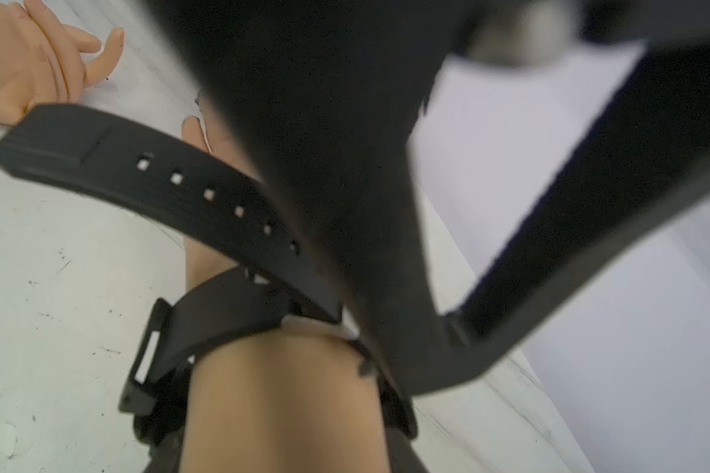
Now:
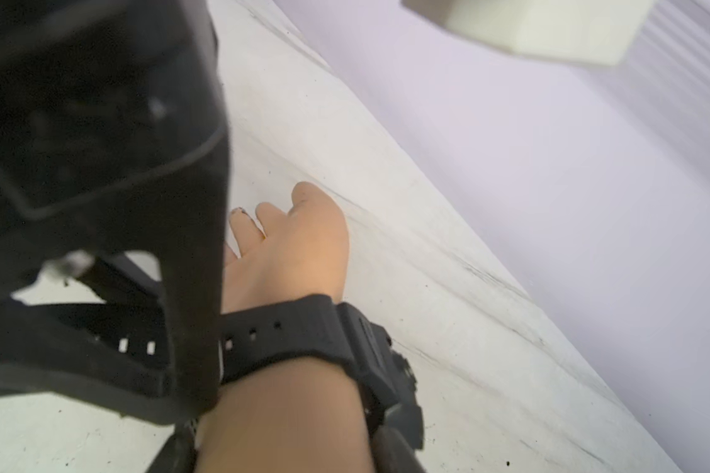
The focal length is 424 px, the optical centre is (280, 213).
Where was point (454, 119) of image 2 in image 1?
[494, 195]
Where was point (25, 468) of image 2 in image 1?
[65, 467]
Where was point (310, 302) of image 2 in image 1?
moved
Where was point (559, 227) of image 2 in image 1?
[582, 323]
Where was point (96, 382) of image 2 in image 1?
moved
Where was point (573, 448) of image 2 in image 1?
out of view
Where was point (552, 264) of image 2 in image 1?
[569, 358]
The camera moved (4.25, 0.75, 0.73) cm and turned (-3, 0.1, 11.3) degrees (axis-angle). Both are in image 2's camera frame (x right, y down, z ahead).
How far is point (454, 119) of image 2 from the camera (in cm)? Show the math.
Same point in image 1: (494, 195)
Lens distortion: small
With the camera's turn undone = (494, 195) rotated by (3, -0.1, -11.3) degrees = (484, 131)
Disparity in x = 484 - 454 = 30 px
Pixels from centre = 484 - 280 = 204 px
Depth = (focal length * move right - pixels from centre * move ahead) / disparity = (424 * 4.25 - 204 * 0.73) / 30 = (1802 - 148.92) / 30 = 1653.08 / 30 = 55.1 cm
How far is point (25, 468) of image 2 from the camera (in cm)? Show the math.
Same point in image 1: (65, 467)
Lens distortion: small, but non-square pixels can throw off triangulation
Depth by eye: about 20.9 cm
